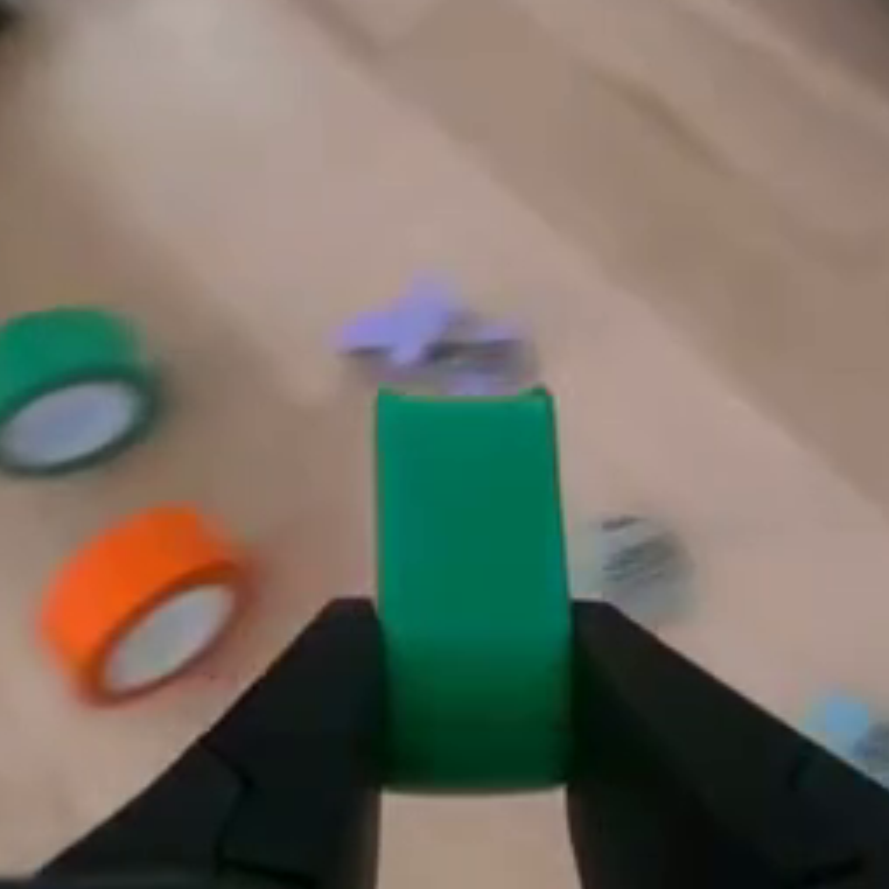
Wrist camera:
Set the gripper width for the green stapler: how wide is it? In centimeters, please. Leave out the unit.
1.7

The green stapler: how long? In centimeters, please. Leave out the unit.
3.6

